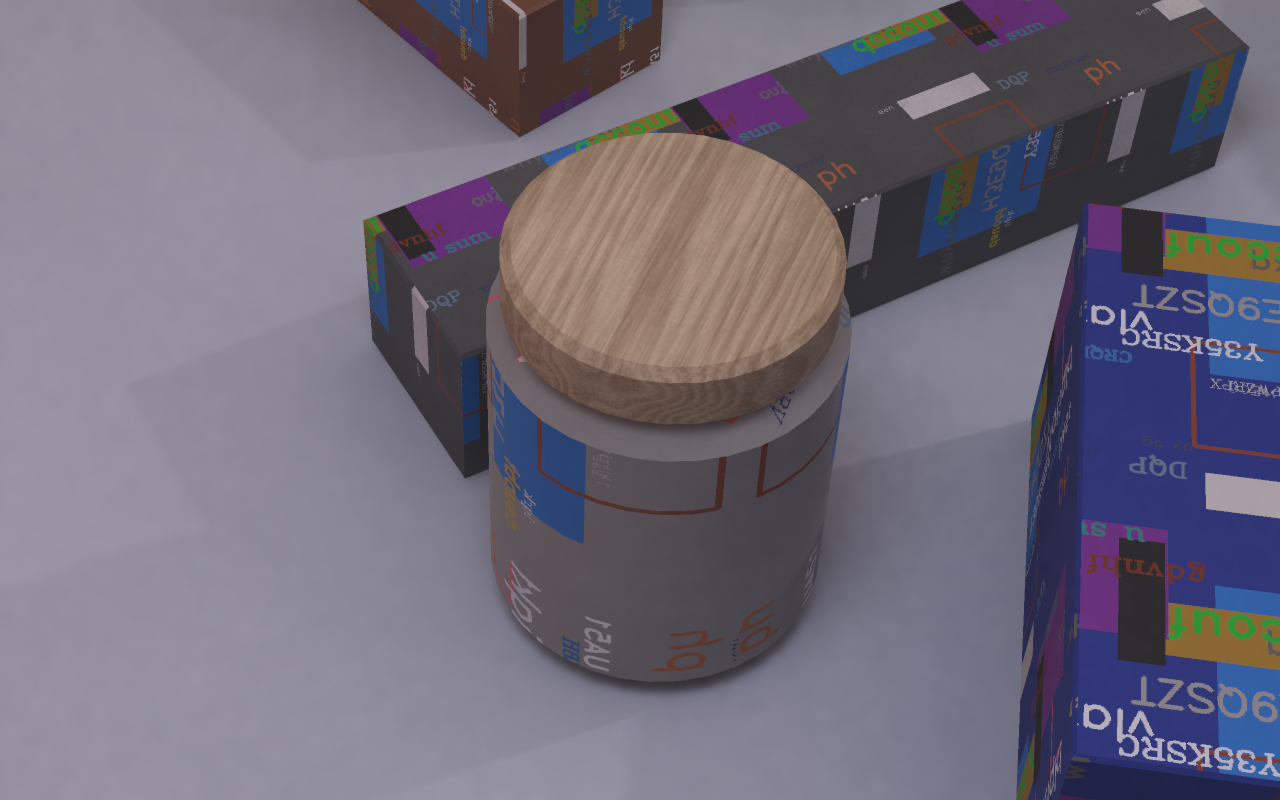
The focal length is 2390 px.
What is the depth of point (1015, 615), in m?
0.498
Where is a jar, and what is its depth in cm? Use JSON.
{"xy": [663, 403], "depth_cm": 41.7}
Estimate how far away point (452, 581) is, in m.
0.499
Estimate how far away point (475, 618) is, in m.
0.493
